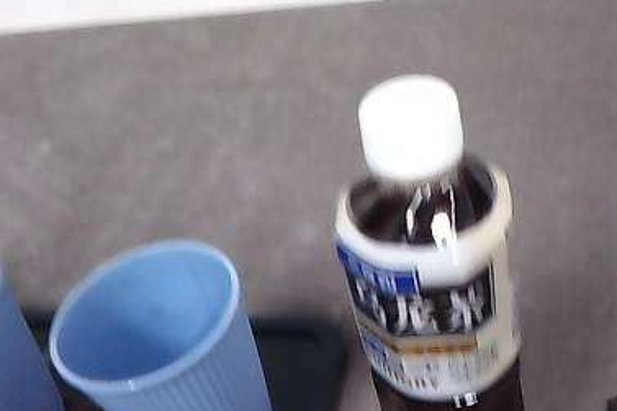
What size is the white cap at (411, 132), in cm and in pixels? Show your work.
Real size ~ 3.2 cm
Endpoints: (404, 76), (418, 179)
Size in the image = sqrt((418 - 404)**2 + (179 - 76)**2) = 104 px
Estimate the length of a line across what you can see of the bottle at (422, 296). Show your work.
Real size ~ 5.3 cm
Endpoints: (352, 301), (512, 290)
Size in the image = sqrt((512 - 352)**2 + (301 - 290)**2) = 160 px
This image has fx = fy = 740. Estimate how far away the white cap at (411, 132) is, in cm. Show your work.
Distance from the camera = focal length * real size / size in the image = 740 * 3.2 / 104 = 22.8 cm
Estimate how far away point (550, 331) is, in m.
0.40
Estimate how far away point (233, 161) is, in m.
0.56
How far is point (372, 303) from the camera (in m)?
0.24
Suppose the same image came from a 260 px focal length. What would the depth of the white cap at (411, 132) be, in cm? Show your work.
Distance from the camera = focal length * real size / size in the image = 260 * 3.2 / 104 = 8.0 cm
